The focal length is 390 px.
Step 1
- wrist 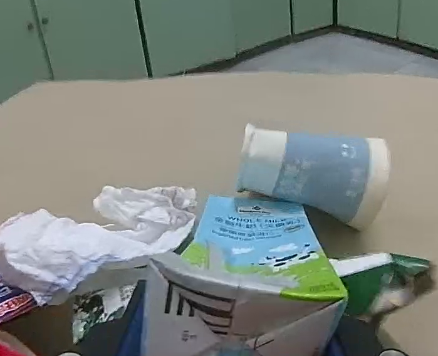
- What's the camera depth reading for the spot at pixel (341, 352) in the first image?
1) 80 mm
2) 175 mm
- 1
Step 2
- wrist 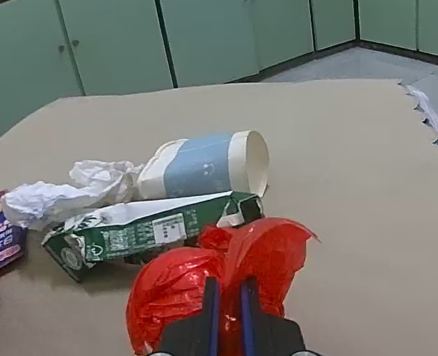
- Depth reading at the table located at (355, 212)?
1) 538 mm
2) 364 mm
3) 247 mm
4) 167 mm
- 3
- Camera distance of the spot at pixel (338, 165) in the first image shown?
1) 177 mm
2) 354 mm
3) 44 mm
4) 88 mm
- 1
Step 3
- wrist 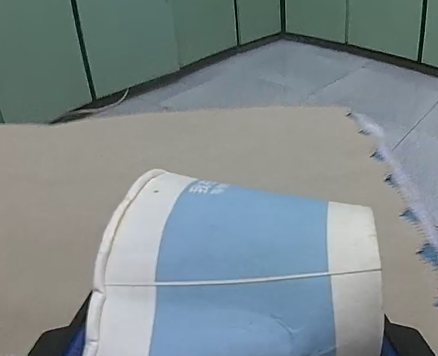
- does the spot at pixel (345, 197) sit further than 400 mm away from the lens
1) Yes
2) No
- 2
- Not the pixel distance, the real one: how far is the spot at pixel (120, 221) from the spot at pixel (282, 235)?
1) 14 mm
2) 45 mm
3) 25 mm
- 2
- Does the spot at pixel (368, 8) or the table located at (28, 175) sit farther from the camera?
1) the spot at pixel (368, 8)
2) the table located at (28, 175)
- 1
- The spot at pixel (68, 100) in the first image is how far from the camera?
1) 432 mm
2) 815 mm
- 1
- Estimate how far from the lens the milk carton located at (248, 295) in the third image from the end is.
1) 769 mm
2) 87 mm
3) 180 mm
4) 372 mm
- 2
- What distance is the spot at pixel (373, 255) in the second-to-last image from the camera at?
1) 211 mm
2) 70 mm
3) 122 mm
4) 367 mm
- 1
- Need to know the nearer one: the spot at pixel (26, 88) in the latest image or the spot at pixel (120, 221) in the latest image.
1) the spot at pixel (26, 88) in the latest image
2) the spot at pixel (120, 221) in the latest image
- 2
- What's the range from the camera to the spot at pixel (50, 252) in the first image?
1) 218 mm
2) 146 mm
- 2
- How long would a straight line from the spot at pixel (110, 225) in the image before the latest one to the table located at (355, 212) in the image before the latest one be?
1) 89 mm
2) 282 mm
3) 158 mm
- 3
